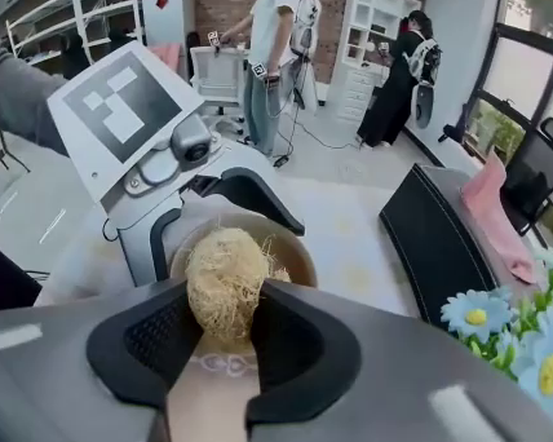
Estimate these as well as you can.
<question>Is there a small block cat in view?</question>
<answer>no</answer>
